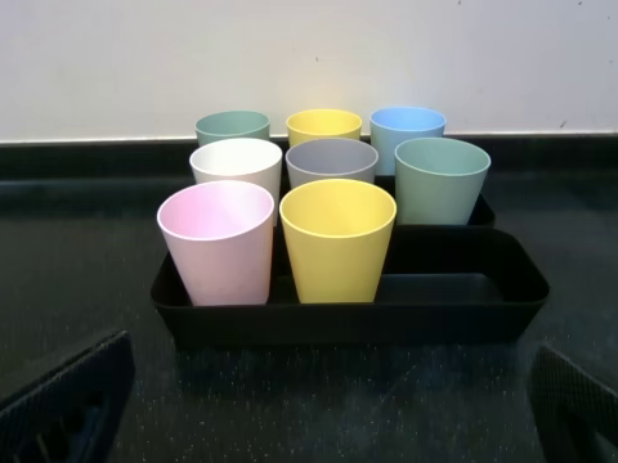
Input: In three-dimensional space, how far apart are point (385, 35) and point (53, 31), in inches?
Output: 14.3 in.
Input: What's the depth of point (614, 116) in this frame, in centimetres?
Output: 48.6 cm.
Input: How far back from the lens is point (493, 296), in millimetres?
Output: 327 mm.
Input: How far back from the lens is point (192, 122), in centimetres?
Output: 50.5 cm.
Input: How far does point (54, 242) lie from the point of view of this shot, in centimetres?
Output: 41.0 cm.
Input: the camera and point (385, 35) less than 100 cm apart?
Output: Yep.
